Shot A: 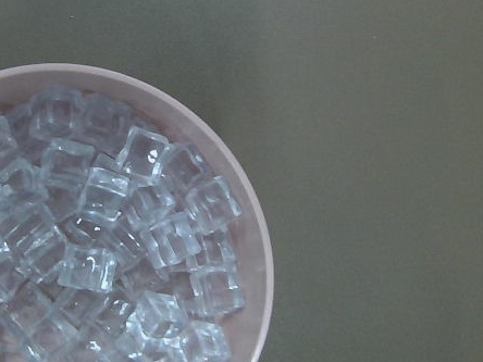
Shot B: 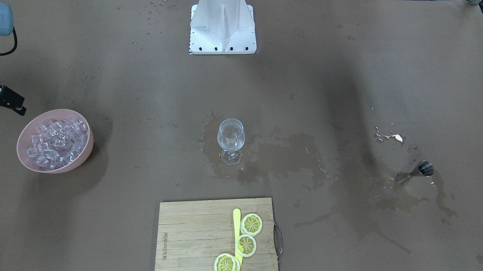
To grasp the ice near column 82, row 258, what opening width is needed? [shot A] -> 3.1 cm.
